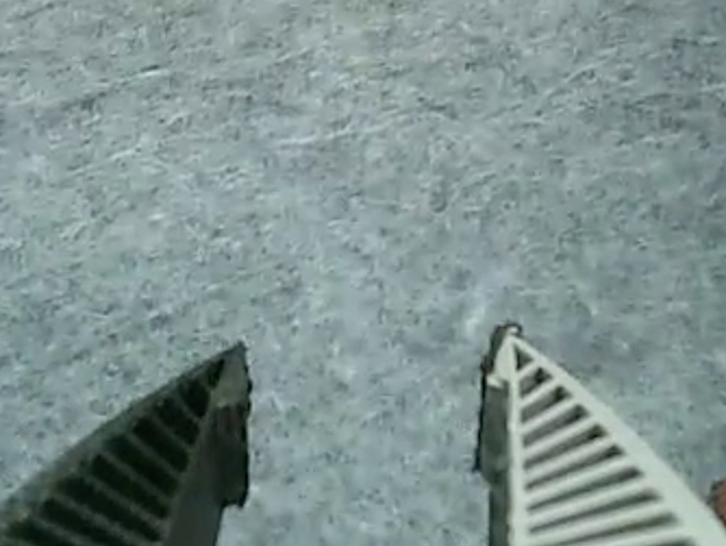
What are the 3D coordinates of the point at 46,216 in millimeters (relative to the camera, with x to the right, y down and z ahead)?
(-63, -11, 191)

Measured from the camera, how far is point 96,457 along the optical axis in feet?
0.342

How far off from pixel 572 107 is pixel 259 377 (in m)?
0.081

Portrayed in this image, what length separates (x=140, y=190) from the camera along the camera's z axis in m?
0.192

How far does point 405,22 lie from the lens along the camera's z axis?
0.662ft

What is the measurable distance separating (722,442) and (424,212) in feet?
0.217

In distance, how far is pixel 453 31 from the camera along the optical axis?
201 millimetres

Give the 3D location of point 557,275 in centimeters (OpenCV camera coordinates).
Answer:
(3.6, 0.0, 18.5)

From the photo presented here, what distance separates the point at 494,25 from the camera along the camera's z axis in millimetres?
201

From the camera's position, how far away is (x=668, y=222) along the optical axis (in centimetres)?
18.8

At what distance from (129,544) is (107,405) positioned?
0.089 m

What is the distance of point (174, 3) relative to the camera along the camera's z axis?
8.03 inches

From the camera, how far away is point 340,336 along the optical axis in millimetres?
183

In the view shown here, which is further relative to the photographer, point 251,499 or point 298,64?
point 298,64

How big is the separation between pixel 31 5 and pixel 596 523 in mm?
164

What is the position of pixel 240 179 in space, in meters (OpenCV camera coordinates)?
(-0.024, -0.018, 0.192)

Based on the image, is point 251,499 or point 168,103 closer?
point 251,499

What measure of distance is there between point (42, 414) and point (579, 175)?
111 mm

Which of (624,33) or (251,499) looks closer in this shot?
(251,499)

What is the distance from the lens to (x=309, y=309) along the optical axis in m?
0.184

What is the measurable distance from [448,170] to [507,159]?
0.012 m
